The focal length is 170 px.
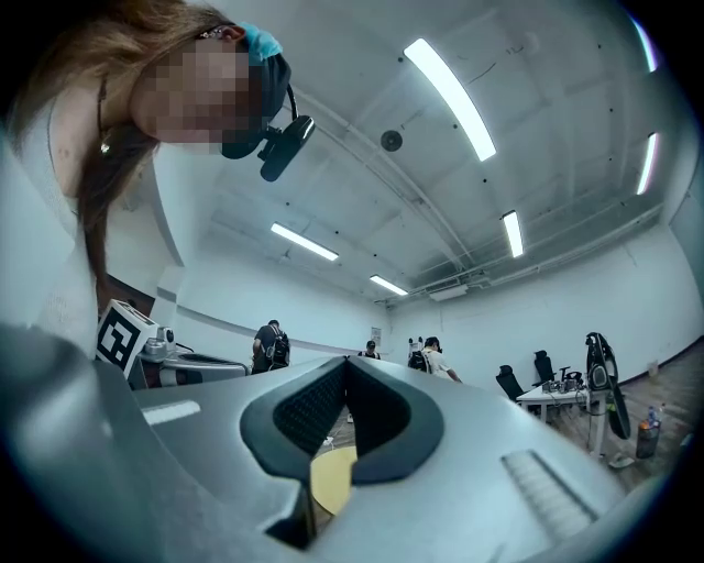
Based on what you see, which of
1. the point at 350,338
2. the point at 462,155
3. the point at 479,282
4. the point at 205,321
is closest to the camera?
the point at 462,155

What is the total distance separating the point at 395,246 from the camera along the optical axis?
10.415 feet

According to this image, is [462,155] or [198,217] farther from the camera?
[198,217]

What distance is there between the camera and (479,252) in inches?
119.41

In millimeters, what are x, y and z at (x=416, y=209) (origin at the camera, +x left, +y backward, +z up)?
(-1010, -2303, 1002)

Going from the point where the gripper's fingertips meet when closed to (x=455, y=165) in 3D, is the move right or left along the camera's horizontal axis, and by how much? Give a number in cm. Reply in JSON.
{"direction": "right", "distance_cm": 143.0}

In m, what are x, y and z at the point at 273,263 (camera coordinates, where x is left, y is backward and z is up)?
(1.570, -3.267, 0.263)

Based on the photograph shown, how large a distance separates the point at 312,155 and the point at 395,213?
149.3cm

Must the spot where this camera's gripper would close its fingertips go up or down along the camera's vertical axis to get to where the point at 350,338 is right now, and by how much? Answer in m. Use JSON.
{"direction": "down", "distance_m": 1.475}

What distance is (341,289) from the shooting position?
13.660ft

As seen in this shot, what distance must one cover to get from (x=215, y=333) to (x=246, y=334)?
0.557m

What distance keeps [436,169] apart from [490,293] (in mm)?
2803

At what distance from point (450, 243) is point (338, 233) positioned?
7.246ft

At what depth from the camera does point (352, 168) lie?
1854 mm

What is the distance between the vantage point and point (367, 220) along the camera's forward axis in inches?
105.67

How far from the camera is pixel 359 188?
220.3 centimetres

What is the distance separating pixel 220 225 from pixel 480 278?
16.956 ft

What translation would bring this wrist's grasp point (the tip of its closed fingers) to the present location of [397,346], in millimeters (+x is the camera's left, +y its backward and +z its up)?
(-1357, -4219, -1926)

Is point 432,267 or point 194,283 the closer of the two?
point 194,283

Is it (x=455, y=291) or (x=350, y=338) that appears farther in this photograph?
(x=350, y=338)

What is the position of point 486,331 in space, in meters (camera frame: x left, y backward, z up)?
(-2.820, -2.744, -1.140)

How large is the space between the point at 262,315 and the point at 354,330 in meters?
2.231

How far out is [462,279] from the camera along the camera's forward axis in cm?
314.2

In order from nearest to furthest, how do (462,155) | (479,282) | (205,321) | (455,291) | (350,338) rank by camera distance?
(462,155)
(205,321)
(479,282)
(455,291)
(350,338)

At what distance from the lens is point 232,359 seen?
7.701ft

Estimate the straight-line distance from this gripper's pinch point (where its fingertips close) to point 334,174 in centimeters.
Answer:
240.1

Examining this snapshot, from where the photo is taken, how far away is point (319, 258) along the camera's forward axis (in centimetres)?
356.1
